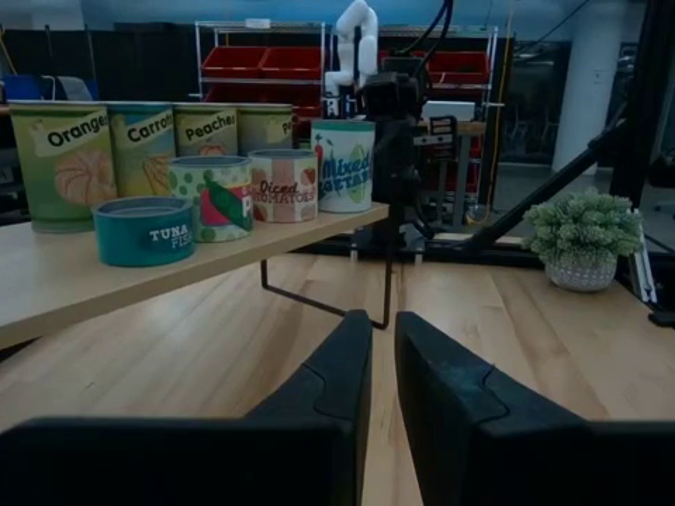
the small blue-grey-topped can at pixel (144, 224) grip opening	6.0 centimeters
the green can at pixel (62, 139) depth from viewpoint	33.8 centimeters
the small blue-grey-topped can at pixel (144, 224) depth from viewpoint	28.8 centimeters
